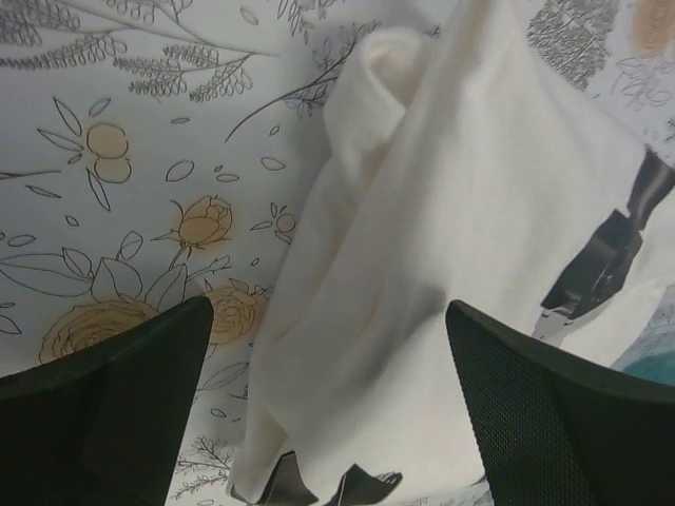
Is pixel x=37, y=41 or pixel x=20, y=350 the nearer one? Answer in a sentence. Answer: From the camera's viewpoint, the closer of pixel x=37, y=41 and pixel x=20, y=350 is pixel x=37, y=41.
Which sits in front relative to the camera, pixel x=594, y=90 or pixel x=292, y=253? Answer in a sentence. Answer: Comparing how far pixel x=594, y=90 and pixel x=292, y=253 are from the camera, the nearer is pixel x=292, y=253.
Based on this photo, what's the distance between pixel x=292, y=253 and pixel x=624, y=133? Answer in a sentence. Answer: The direct distance between pixel x=292, y=253 and pixel x=624, y=133 works out to 14.0 cm.
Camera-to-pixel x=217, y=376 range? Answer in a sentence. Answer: In this image, the depth of pixel x=217, y=376 is roughly 17.2 cm.
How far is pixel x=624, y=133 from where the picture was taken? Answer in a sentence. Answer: The camera sees pixel x=624, y=133 at a depth of 16.3 cm.
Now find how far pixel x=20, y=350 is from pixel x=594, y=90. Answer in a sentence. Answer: In the real scene, pixel x=594, y=90 and pixel x=20, y=350 are separated by 26.5 cm, point to point.
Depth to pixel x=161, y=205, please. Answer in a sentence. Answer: Pixel x=161, y=205 sits 13.1 cm from the camera.
